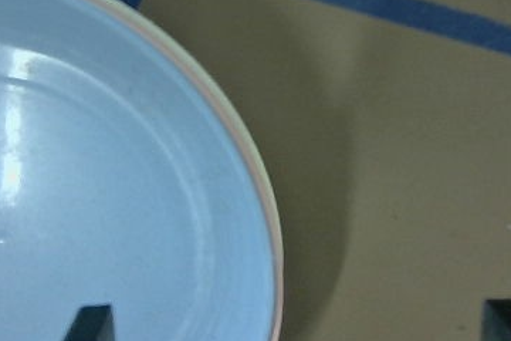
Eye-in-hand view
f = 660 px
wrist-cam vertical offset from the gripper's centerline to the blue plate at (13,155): 21 mm up.
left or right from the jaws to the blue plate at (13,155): Left.
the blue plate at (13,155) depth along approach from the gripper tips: 89 mm.
